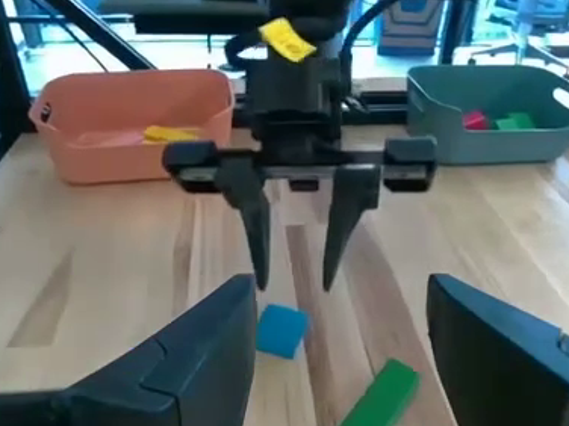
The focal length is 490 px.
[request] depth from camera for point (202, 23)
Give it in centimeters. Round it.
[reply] 96 cm
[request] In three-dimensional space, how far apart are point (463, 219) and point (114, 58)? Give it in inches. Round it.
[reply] 18 in
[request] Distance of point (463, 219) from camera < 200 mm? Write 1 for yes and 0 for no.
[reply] 0
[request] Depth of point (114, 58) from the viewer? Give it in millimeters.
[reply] 620 mm
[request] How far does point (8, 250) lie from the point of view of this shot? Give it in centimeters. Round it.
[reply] 44 cm
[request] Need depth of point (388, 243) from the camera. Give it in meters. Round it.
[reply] 0.46 m
